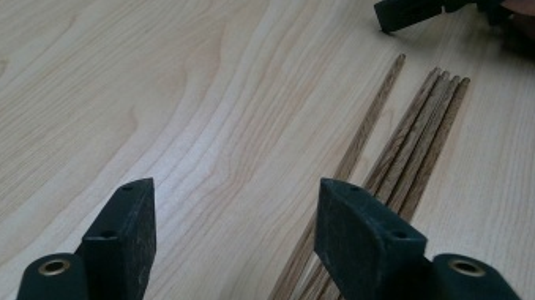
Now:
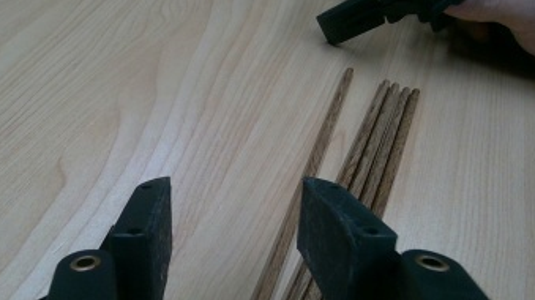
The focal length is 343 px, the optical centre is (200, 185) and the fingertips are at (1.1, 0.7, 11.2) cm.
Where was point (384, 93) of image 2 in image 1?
[434, 79]
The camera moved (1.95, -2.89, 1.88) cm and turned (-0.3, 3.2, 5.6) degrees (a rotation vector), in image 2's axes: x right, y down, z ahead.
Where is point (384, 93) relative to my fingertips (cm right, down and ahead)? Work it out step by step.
In image 1: (434, 79)
Lens distortion: small
Without the rotation = (434, 79) rotated by (0.3, -3.2, -5.6) degrees = (396, 60)
Parallax in y = 60 - 93 = -33 px
Pixels from centre = 60 - 185 = -125 px
Depth = (focal length * move down - pixels from centre * move ahead) / parallax = (343 * (-2.89) - (-125) * 1.88) / (-33) = (-991.27 - (-235)) / (-33) = -756.27 / (-33) = 22.9 cm
Right of the camera = (x - centre x) * depth / focal length = (384 - 200) * 22.9 / 343 = 12.3 cm
Down from the camera = (y - centre y) * depth / focal length = (93 - 185) * 22.9 / 343 = -6.1 cm
Offset = (right, down, depth) - fingertips = (12.3, -6.1, 22.9) - (1.1, 0.7, 11.2) = (11.2, -6.8, 11.7) cm
Between the fingers? no
